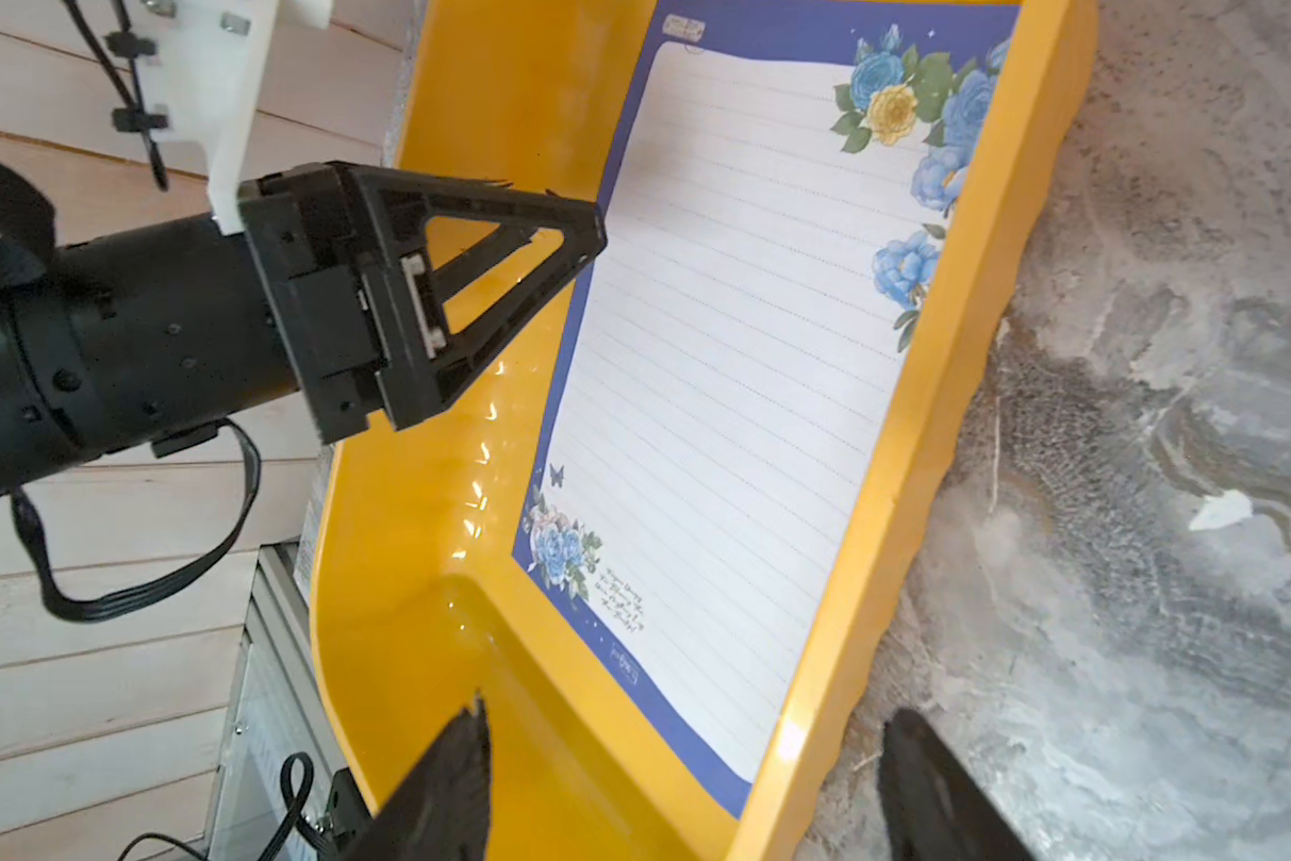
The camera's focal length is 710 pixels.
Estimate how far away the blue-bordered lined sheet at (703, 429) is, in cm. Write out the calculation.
True span ≈ 24.5 cm
Opposite edges: (623, 686), (839, 1)
Apparent span = √((839 - 623)² + (686 - 1)²) = 718 px
Distance from the camera = focal length × true span / apparent span = 710 × 24.5 / 718 = 24.2 cm
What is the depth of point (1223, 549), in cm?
16.0
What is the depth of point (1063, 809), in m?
0.178
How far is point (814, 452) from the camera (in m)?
0.229
